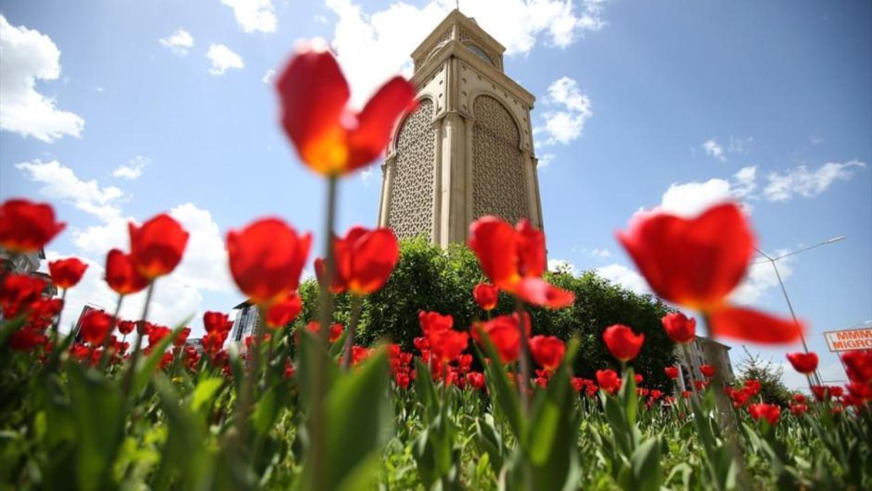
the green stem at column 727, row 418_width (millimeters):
8
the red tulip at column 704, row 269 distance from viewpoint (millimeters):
211
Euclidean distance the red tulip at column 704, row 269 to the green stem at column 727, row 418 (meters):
0.086
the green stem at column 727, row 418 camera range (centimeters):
24.1
